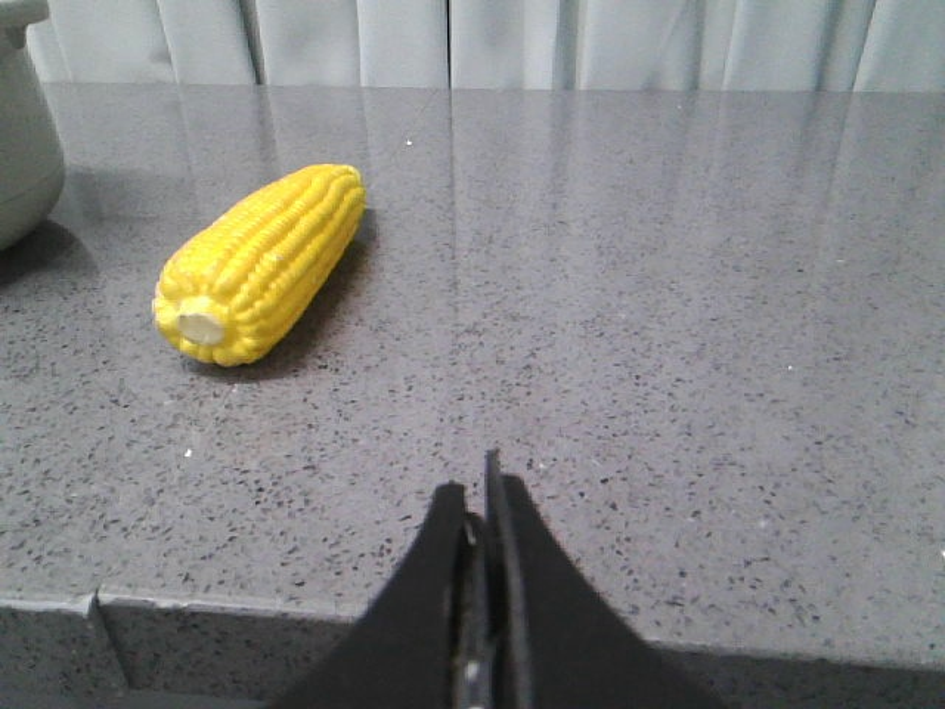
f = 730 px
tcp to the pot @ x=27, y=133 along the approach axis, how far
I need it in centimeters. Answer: 26.8
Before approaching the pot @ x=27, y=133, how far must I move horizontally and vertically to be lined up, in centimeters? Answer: 21.9 to the left, 3.9 up
